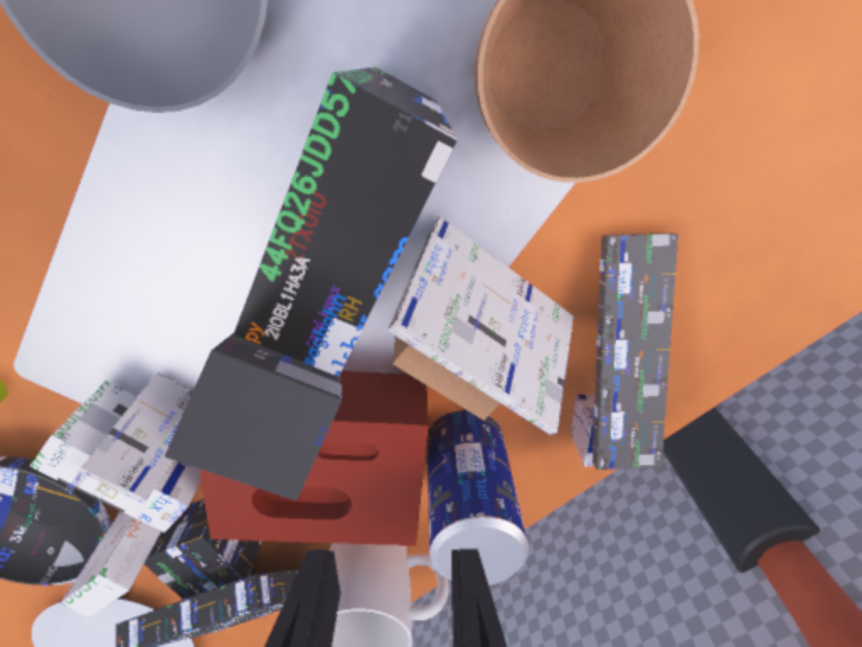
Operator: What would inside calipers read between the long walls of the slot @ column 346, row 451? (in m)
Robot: around 0.017 metres
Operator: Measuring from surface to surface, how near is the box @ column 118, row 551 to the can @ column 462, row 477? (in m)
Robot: around 0.228 metres
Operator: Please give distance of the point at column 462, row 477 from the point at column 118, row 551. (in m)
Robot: around 0.268 metres
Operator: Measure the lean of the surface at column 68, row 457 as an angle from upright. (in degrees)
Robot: around 90 deg
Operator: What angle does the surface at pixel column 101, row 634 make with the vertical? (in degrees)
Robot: around 90 deg
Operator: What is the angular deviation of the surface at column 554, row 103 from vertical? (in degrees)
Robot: around 90 deg
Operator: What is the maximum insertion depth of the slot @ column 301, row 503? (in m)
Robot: around 0.017 metres
